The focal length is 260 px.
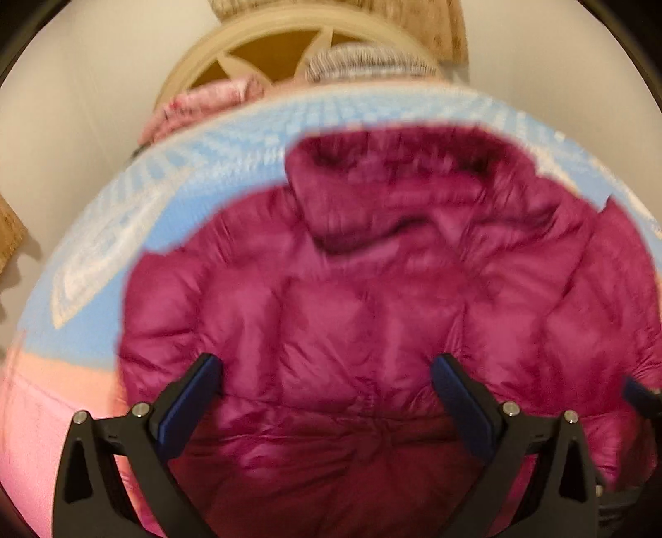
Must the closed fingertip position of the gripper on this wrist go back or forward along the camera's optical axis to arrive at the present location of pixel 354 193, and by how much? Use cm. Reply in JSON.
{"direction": "forward", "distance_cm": 3.4}

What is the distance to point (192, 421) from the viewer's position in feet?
0.238

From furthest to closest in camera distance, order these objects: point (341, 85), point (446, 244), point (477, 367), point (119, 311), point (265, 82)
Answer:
point (265, 82)
point (341, 85)
point (119, 311)
point (446, 244)
point (477, 367)

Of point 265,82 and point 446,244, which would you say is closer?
point 446,244

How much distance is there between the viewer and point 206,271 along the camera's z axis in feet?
0.466

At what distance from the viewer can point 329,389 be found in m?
0.096

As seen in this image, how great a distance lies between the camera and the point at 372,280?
5.38 inches

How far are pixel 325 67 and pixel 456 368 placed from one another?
4.298 feet

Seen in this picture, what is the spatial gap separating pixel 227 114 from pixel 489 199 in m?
0.913

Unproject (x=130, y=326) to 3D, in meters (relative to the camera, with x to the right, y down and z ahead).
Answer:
(-0.109, 0.026, 0.111)

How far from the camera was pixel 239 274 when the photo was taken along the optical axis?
5.56 inches

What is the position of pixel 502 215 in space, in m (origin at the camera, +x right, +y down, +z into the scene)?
(0.142, -0.052, 0.159)

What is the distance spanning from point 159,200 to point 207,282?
307 mm

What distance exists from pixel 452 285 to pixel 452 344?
3.9 cm

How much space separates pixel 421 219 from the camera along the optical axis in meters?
0.167

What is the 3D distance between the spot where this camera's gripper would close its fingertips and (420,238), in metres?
0.097

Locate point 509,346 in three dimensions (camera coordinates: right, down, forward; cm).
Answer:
(9.4, 3.3, 9.9)

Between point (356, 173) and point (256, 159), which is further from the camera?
point (256, 159)

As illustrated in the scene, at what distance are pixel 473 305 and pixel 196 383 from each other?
0.450 ft

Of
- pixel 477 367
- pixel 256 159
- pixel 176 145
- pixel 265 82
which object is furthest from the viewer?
pixel 265 82

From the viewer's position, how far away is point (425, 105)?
466 mm

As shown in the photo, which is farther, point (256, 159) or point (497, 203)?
point (256, 159)

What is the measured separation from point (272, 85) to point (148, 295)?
4.895 ft

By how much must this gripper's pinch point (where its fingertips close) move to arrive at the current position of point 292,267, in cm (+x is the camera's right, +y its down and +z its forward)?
(-1.8, -4.3, 1.7)

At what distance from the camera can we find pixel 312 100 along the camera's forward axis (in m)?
0.613

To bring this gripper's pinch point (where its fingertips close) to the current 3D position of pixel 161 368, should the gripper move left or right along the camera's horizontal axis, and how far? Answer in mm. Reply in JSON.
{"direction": "left", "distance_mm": 76}

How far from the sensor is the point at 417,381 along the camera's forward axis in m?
0.100
